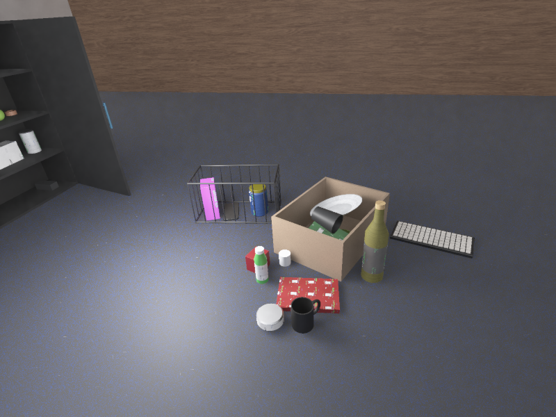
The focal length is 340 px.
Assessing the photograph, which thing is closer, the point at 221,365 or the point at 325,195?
the point at 221,365

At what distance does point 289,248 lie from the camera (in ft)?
4.205

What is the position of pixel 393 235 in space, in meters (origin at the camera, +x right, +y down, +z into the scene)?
(0.474, 0.112, 1.380)

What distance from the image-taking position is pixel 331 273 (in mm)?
1200

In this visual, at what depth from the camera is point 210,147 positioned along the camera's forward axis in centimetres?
242.2

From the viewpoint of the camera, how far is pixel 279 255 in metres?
1.260

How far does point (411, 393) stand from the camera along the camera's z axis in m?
0.840

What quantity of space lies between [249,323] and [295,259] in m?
0.327

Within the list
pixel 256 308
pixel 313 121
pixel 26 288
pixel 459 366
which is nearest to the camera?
pixel 459 366

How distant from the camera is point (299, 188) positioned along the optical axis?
1809mm

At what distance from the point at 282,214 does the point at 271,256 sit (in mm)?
173

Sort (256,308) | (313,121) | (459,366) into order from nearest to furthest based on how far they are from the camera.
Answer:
(459,366)
(256,308)
(313,121)

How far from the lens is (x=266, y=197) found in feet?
5.109

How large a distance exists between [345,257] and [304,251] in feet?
0.523

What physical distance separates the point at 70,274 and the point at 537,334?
1.586m

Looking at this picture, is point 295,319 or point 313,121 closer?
point 295,319

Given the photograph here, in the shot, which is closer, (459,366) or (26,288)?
(459,366)

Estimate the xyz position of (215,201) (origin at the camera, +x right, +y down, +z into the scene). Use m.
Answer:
(-0.288, -0.030, 1.542)

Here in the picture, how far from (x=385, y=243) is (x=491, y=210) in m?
0.766

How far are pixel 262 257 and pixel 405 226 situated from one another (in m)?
0.664

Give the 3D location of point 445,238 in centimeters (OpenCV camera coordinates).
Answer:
(67.0, 11.8, 134.5)

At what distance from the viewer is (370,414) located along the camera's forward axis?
80.2 cm

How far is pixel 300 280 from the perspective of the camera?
3.872 feet
